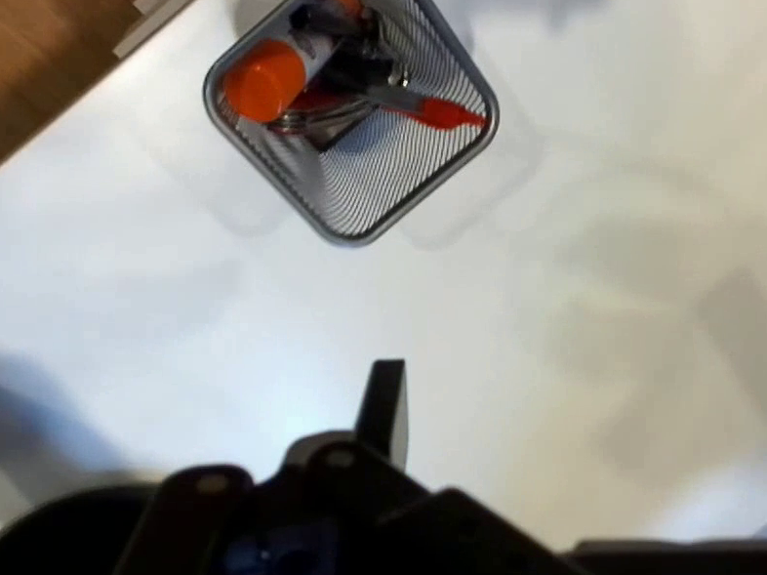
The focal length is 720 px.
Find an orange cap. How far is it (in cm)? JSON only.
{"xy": [265, 81], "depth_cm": 28.8}
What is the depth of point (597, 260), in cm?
50.2
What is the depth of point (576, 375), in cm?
54.2
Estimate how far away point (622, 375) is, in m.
0.556
